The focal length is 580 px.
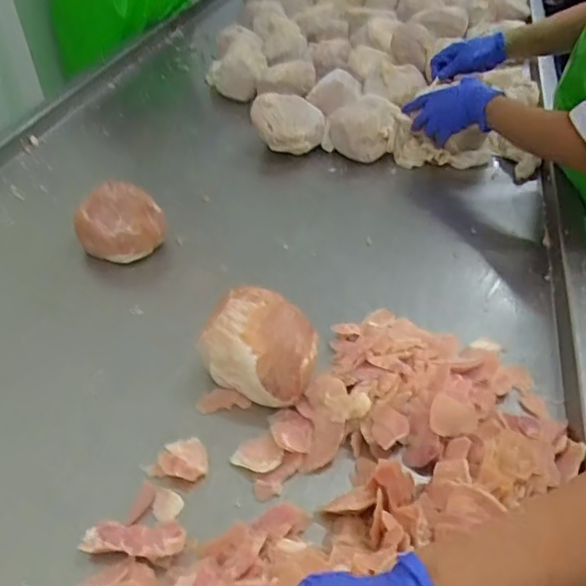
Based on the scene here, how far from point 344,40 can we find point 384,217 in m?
0.88

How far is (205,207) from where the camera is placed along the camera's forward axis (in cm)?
100.7

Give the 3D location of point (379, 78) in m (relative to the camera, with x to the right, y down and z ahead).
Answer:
(0.186, -0.461, 1.237)

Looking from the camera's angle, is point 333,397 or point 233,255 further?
point 233,255

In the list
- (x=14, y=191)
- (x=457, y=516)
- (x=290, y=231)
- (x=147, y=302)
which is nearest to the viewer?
(x=457, y=516)

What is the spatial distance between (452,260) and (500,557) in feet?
1.78

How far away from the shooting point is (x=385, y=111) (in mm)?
1143

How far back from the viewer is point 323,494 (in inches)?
23.15

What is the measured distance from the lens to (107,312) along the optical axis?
0.81m

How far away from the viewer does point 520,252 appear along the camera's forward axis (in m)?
0.84

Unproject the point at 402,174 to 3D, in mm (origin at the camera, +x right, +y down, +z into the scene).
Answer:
(203, -219, 1063)

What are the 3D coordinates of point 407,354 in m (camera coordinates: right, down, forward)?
(0.133, 0.072, 0.672)

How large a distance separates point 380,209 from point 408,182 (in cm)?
10.9

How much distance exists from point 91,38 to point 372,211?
1.18m

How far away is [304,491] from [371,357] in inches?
6.58

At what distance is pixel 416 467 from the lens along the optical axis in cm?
58.7

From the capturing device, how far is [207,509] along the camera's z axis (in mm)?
585

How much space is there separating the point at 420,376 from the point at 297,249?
1.147ft

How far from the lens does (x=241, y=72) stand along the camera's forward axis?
1341 millimetres

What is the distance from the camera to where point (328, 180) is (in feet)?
3.54

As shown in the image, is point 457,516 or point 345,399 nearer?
point 457,516

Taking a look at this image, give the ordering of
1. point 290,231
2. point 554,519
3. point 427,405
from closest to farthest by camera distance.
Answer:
point 554,519, point 427,405, point 290,231

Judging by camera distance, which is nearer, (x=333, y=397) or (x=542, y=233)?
(x=333, y=397)
